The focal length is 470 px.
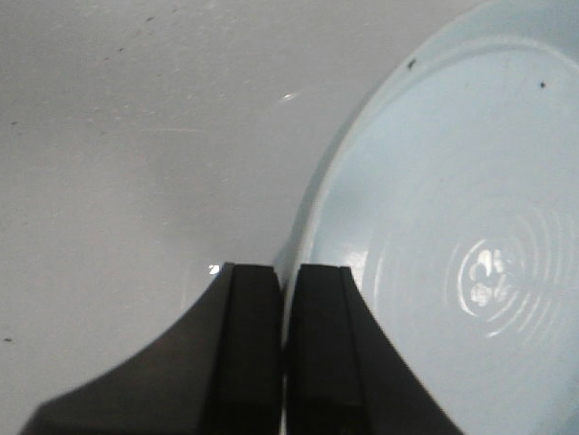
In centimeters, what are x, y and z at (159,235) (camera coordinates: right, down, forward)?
(-6.2, 0.8, 22.3)

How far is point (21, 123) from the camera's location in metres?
0.20

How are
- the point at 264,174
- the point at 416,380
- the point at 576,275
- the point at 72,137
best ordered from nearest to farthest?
1. the point at 416,380
2. the point at 576,275
3. the point at 72,137
4. the point at 264,174

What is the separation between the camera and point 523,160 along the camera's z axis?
16.1 centimetres

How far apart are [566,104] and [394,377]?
0.428 feet

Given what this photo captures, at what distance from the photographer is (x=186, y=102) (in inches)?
8.53

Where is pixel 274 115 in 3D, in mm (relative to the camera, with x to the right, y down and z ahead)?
(-7, -50, 227)

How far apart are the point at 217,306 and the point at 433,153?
0.284ft

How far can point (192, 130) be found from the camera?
0.22 metres

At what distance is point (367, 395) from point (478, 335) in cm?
10.8

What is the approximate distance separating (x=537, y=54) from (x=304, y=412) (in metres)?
0.14

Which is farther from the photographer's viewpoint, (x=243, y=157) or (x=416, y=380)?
(x=243, y=157)

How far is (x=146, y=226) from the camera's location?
22.1 cm

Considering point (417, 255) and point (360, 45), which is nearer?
point (417, 255)

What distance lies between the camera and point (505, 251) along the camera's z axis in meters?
0.17

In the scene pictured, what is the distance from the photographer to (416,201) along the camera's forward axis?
0.15m

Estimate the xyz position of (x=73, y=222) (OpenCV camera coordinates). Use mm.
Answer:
(-98, 2, 213)

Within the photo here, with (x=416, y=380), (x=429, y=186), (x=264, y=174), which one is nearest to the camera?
(x=416, y=380)

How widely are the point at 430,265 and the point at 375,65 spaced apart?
0.12m

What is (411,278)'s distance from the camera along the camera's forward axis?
0.503ft

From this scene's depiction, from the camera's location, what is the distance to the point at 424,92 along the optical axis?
14.0 cm
